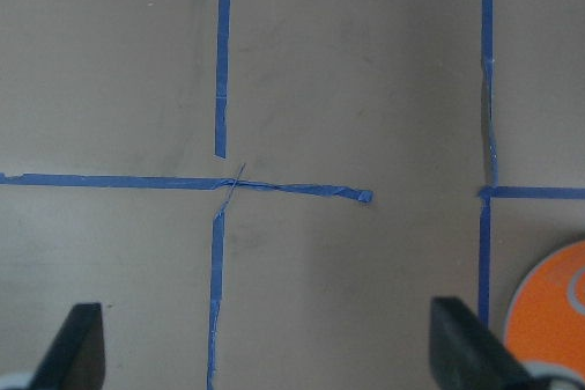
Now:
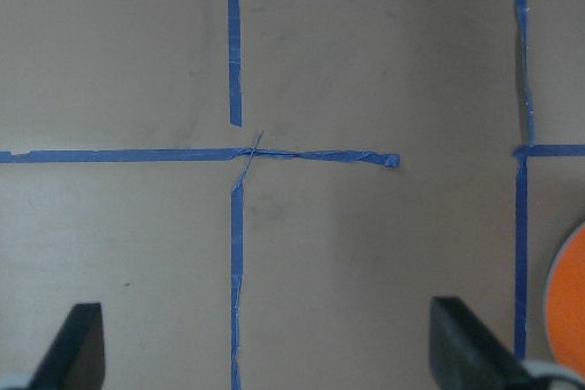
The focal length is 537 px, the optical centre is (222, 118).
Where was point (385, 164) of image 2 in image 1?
[359, 199]
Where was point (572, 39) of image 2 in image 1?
[534, 90]
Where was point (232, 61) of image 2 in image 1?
[219, 97]
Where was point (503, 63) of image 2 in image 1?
[470, 109]
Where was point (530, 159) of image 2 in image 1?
[493, 199]
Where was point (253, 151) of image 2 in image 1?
[235, 181]
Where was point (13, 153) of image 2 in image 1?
[6, 175]
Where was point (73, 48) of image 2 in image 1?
[69, 77]
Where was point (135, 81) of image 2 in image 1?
[127, 111]
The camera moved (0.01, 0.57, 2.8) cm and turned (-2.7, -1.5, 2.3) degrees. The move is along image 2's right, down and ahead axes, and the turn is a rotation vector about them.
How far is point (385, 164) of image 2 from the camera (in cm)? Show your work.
In image 1: (359, 199)
Lens distortion: small
Without the rotation = (359, 199) rotated by (2.7, 1.5, -2.3) degrees = (376, 168)
Shift in x = 376 - 385 = -9 px, too small to triangulate
Depth by eye ≈ 44.6 cm
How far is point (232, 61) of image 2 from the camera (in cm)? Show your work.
In image 1: (219, 97)
Lens distortion: small
Without the rotation = (219, 97) rotated by (2.7, 1.5, -2.3) degrees = (232, 71)
Shift in y = 71 - 61 = 10 px
Pixels from centre = 71 - 118 = -47 px
Depth = (focal length * move down - pixels from centre * move ahead) / shift = (537 * 0.57 - (-47) * 2.8) / 10 = (306.09 - (-131.6)) / 10 = 437.69 / 10 = 43.8 cm
